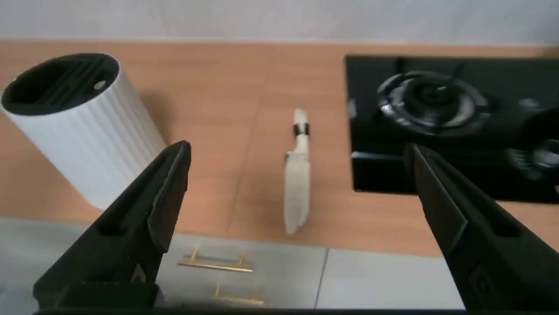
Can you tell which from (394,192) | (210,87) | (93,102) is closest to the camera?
(93,102)

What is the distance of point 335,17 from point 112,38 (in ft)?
2.229

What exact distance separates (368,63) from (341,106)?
165mm

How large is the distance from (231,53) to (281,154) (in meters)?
0.354

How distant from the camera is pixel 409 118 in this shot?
549mm

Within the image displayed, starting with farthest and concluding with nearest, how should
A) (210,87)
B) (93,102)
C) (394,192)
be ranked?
(210,87) → (394,192) → (93,102)

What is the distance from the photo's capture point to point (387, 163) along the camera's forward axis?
1.609ft

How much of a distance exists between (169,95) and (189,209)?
29.8cm

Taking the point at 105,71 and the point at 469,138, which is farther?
the point at 469,138

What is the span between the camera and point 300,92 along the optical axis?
0.617 meters

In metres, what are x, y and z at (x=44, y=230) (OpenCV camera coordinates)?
(-0.463, 0.148, 0.560)

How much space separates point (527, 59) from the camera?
0.664m

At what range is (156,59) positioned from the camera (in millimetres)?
722

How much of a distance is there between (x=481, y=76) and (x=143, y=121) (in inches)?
27.44

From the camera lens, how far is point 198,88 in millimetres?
642

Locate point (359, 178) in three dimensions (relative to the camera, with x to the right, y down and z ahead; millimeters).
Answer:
(137, 38, 475)

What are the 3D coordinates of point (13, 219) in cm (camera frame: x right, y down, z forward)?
(-44.3, 10.6, 47.2)

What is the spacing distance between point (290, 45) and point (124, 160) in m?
0.504

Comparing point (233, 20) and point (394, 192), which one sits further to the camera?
point (233, 20)

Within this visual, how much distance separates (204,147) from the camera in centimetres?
53.4

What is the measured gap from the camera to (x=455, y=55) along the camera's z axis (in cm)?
71.9

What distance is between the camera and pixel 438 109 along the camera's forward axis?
554mm
